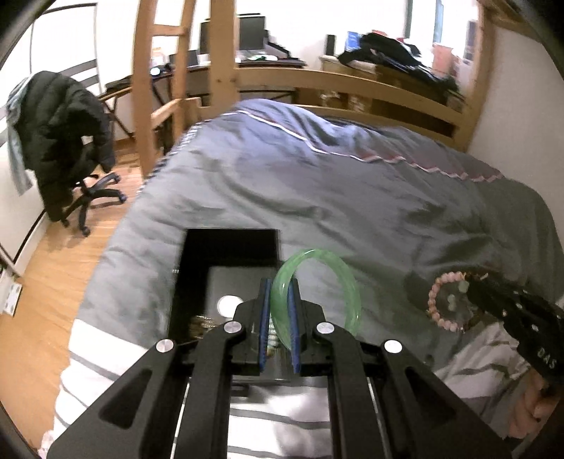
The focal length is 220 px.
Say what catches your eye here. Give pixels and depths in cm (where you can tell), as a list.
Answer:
- black jacket (60, 134)
- open black jewelry box (229, 247): 27.9 cm
- grey-blue quilt (317, 191): 40.3 cm
- green translucent bangle (347, 279)
- pink bead bracelet (432, 304)
- white striped sheet (106, 360)

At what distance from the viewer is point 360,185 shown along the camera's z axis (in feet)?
1.370

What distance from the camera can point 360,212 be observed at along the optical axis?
348 mm

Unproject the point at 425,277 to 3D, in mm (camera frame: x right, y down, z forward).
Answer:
(211, 62, 259)

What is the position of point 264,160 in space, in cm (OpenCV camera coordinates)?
(-3.0, -14.3, 40.5)

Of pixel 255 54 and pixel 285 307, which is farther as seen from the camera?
pixel 255 54

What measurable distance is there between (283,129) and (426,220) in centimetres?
37.0

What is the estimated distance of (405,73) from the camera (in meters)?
0.592

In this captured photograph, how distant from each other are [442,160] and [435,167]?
2.99 inches

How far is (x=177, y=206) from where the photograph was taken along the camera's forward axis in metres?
0.305

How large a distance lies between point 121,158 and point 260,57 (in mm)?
1547

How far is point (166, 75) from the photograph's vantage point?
1086 millimetres

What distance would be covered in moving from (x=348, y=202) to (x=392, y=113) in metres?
0.707

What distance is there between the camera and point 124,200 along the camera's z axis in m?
1.183

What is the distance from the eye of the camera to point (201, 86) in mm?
1444

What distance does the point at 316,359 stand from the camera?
0.066 meters

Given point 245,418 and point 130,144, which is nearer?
point 245,418

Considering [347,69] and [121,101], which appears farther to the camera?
[121,101]
